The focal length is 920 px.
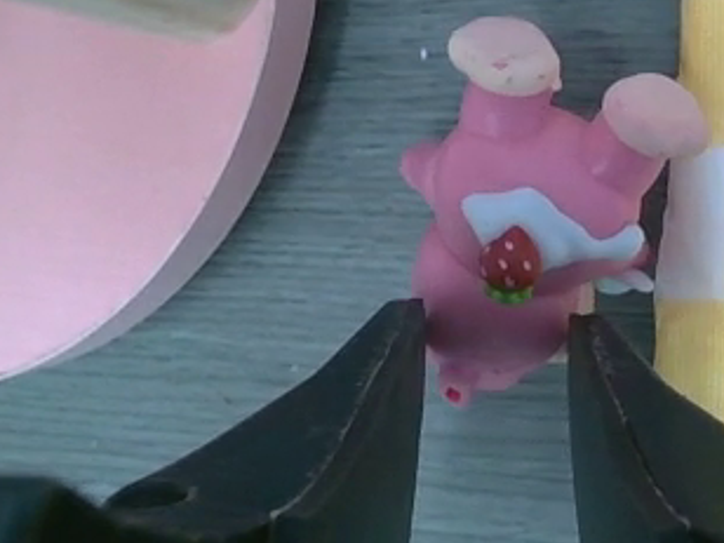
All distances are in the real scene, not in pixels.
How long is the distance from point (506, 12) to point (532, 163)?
0.047 m

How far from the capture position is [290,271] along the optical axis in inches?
7.73

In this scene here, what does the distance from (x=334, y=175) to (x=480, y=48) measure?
62 millimetres

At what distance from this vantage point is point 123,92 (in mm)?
175

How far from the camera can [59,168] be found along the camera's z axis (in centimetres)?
18.2

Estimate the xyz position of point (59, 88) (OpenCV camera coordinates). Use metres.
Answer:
(-0.055, -0.034, 0.180)

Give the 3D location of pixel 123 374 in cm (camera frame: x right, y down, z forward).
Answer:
(-5.2, 2.3, 21.6)

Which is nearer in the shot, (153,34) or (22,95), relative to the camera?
(153,34)

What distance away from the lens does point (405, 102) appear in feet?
0.598

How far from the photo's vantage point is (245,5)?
0.159 metres

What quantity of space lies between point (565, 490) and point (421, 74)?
0.086 metres

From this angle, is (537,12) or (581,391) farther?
(537,12)

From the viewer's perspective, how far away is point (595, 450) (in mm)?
103

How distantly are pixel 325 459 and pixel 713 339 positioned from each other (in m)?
0.093

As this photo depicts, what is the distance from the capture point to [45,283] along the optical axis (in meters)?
0.186

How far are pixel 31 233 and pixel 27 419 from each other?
0.060m

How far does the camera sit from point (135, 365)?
0.214 meters

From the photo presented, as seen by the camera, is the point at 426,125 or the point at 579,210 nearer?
the point at 579,210

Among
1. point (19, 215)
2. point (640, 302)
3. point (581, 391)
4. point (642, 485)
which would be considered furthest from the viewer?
point (19, 215)

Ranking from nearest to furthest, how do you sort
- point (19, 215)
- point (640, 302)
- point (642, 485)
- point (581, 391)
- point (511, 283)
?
point (642, 485) < point (581, 391) < point (511, 283) < point (640, 302) < point (19, 215)

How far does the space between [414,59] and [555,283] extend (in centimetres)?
6.1

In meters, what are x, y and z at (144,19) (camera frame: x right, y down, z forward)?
(-0.033, -0.039, 0.148)

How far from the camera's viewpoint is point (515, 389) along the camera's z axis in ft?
0.588
